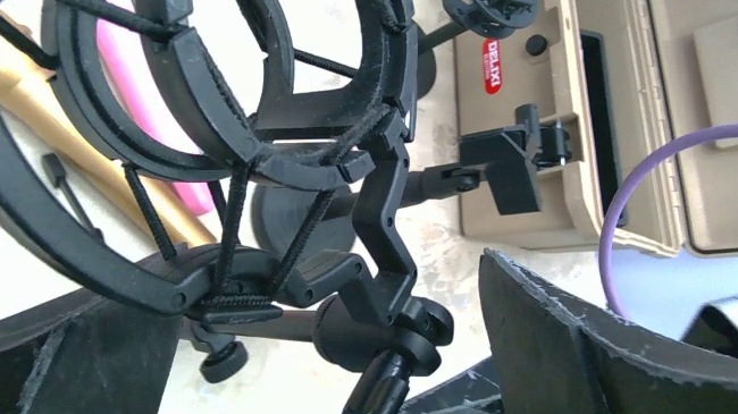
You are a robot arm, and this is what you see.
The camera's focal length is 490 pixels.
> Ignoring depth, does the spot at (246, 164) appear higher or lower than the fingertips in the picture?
The spot at (246, 164) is higher in the picture.
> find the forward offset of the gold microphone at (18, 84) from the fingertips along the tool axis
15.4 cm or so.
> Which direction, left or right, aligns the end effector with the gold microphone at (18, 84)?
Left for the gold microphone at (18, 84).
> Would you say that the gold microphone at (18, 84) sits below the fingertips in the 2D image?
No.
